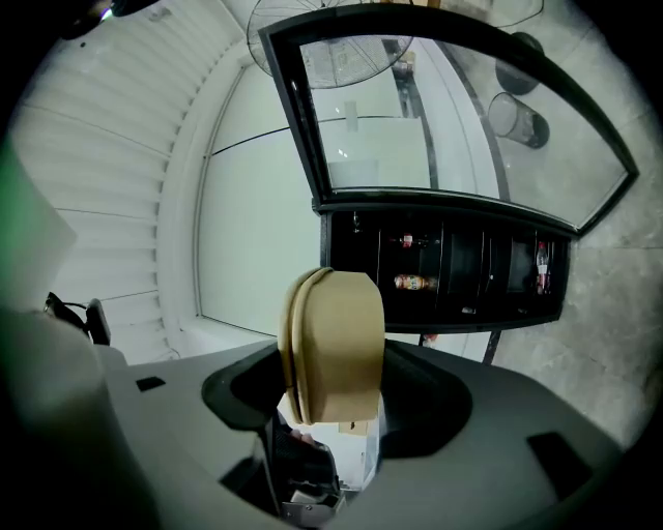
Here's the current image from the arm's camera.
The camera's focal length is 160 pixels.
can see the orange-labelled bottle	Yes.
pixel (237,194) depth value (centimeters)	128
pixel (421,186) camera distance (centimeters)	34
